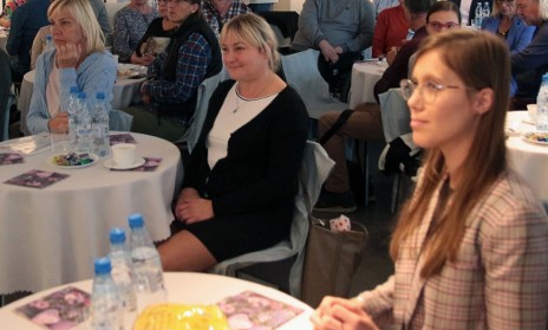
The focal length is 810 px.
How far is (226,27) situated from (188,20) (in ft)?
5.70

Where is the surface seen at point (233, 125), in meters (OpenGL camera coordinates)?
(-0.17, 0.17, -3.42)

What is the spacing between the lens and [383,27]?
7153 millimetres

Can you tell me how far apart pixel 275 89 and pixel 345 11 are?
4.25m

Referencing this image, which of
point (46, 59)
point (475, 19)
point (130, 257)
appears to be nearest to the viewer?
point (130, 257)

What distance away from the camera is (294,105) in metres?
3.31

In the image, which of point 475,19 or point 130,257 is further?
point 475,19

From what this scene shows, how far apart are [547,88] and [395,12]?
283 centimetres

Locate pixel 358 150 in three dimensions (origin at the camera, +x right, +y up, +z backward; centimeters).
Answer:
(60, 10, -585)

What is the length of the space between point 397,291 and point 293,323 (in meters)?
0.27

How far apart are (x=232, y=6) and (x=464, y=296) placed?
6369 millimetres

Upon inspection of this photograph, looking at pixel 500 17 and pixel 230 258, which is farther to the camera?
pixel 500 17

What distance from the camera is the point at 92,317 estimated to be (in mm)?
1829

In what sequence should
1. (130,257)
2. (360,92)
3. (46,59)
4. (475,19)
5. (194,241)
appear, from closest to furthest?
1. (130,257)
2. (194,241)
3. (46,59)
4. (360,92)
5. (475,19)

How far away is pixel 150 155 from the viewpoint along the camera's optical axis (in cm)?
366

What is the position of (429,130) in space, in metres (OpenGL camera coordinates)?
(0.37, 0.08, -1.98)

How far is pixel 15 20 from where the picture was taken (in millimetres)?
7356

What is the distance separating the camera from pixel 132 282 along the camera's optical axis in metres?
2.05

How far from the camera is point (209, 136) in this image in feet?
11.6

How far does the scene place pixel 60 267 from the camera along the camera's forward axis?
325 centimetres

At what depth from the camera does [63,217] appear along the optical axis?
10.5 ft

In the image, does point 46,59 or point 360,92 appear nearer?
point 46,59

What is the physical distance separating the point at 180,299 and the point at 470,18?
7238mm
